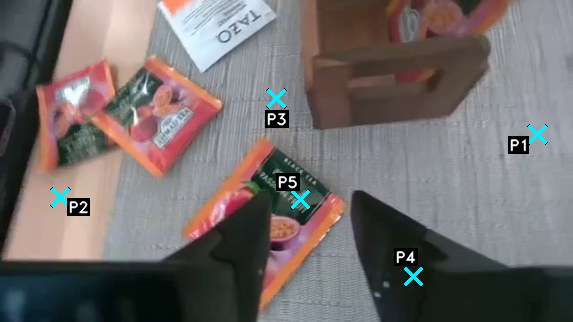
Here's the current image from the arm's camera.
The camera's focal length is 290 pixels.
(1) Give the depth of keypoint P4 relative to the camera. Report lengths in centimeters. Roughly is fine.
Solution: 7 cm
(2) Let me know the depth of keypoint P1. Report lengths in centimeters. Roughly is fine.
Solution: 15 cm
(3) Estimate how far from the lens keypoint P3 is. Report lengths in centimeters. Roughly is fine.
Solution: 19 cm
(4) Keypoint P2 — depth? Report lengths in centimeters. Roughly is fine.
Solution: 20 cm
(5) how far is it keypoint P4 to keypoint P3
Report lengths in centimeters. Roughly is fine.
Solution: 14 cm
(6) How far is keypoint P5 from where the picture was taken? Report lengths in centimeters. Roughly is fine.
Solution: 16 cm
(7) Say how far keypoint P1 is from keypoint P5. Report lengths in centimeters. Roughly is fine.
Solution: 13 cm
